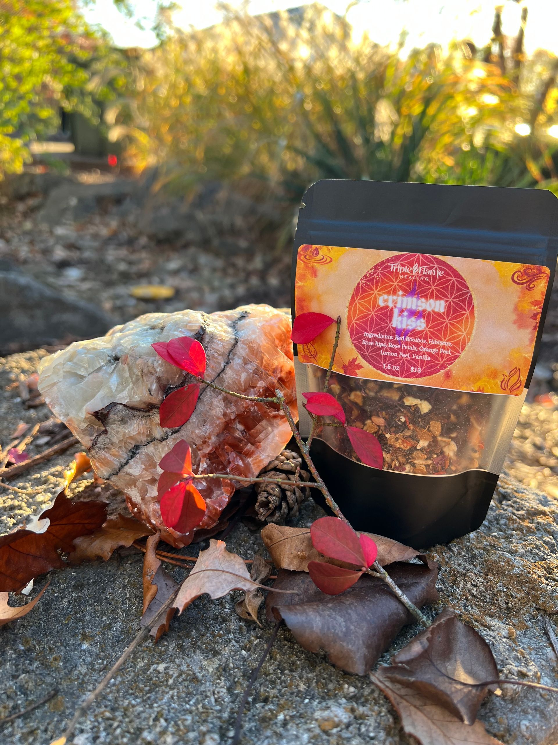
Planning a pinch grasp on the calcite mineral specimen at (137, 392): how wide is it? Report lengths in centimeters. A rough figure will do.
about 10 centimeters
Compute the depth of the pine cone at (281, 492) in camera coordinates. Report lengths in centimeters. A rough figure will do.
about 33 centimeters
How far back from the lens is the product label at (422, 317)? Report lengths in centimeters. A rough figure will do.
about 29 centimeters
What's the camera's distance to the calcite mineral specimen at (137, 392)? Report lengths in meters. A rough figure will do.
about 0.32 meters
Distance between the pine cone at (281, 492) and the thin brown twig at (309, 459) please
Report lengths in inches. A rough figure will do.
about 2 inches
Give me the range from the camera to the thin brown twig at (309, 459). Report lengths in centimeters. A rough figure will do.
about 29 centimeters
